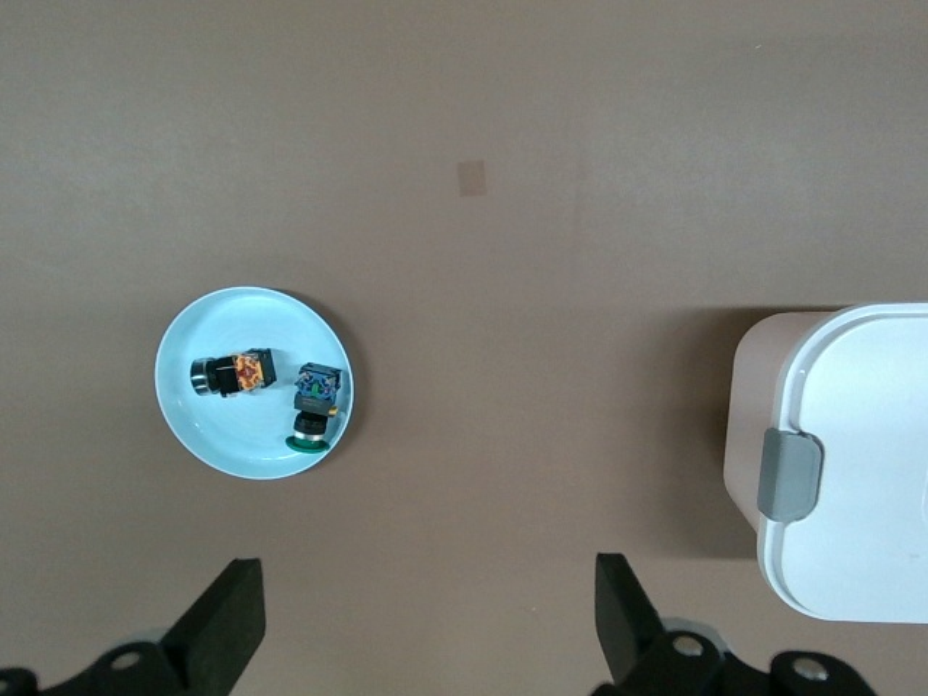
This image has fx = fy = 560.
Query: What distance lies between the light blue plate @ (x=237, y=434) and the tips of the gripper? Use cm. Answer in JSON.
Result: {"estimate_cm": 43.8}
